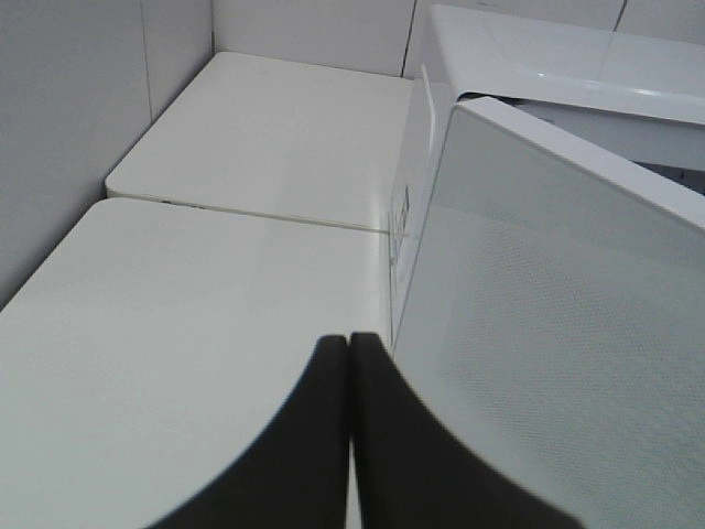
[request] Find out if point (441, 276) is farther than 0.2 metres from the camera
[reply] Yep
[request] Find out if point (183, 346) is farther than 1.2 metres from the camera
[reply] Nope
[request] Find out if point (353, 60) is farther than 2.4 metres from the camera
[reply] Nope
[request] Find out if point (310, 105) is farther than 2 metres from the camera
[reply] Nope
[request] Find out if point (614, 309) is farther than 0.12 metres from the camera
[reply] Yep
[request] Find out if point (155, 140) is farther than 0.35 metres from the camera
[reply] Yep
